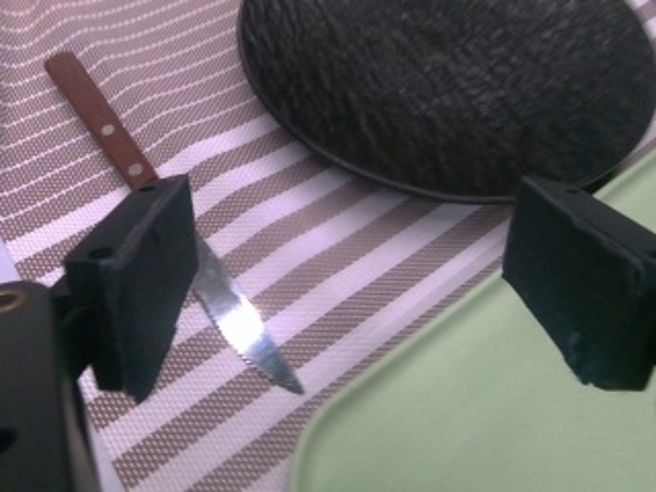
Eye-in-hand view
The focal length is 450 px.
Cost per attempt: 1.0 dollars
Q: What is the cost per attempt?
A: The cost per attempt is 1.0 dollars.
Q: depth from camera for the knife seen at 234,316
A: Around 17.3 centimeters
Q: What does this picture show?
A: It shows a robot gripper's view of a tabletop with a striped covering, a knife, a dark round item and a light green item.
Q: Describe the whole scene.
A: A knife lies on a striped cloth or mat, with a round black object at the top and a pale green, flat item at the lower right. Dark gripper fingers come in from the left and right sides of the view.
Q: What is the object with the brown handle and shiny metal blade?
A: It is a knife.
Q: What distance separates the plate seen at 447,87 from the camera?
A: Around 21.6 centimeters
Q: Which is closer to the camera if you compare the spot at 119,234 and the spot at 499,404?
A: The spot at 119,234
